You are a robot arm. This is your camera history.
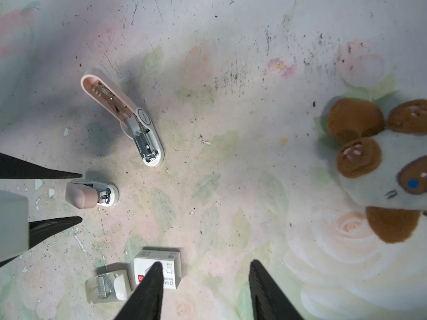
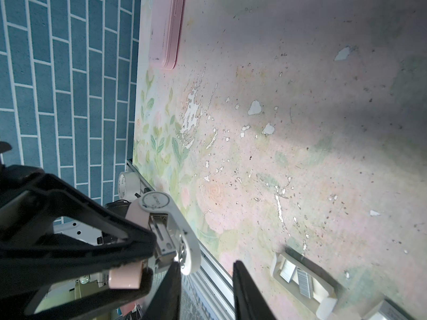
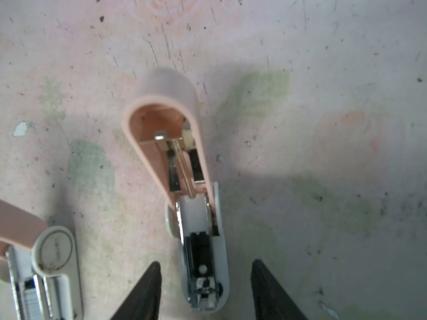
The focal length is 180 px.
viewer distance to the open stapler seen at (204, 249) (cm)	9
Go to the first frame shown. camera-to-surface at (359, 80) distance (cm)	17
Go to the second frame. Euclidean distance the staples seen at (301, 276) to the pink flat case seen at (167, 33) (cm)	44
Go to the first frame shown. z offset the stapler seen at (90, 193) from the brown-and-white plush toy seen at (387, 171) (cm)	7
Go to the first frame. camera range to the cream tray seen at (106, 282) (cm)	24
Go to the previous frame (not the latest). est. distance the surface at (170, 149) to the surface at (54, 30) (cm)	44
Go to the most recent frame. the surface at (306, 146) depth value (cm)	11
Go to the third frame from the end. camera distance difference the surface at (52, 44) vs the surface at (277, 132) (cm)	9
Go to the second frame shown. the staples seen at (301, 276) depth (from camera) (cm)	21
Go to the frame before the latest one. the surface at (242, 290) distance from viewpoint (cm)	7
